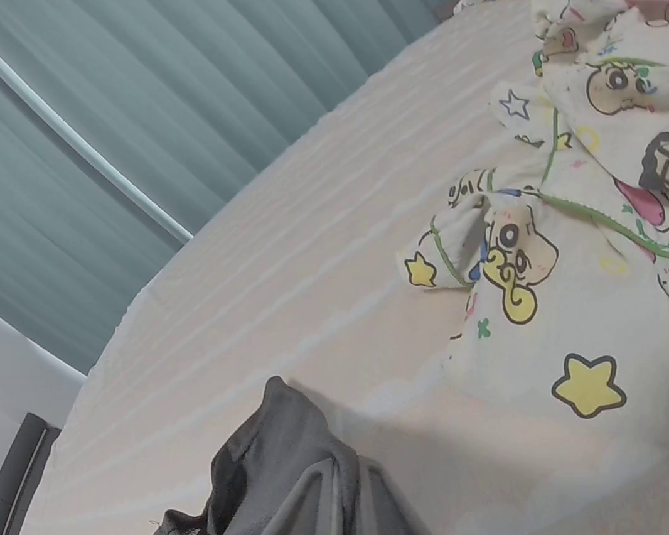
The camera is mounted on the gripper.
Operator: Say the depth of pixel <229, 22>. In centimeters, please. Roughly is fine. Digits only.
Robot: 103
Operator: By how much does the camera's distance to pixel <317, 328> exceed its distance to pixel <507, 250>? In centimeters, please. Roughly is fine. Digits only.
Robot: 12
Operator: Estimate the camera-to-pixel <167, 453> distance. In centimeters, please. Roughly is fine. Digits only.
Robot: 26
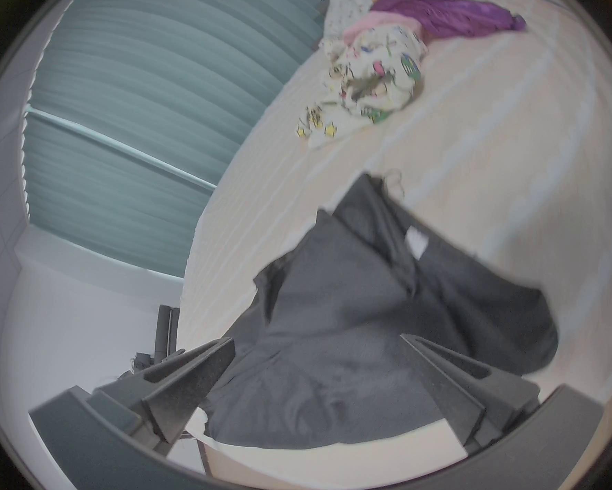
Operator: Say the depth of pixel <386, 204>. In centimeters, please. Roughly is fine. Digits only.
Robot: 16
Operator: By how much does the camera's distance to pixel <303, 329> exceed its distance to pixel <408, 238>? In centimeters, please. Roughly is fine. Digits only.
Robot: 3
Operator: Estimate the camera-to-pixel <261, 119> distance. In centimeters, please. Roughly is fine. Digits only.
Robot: 92
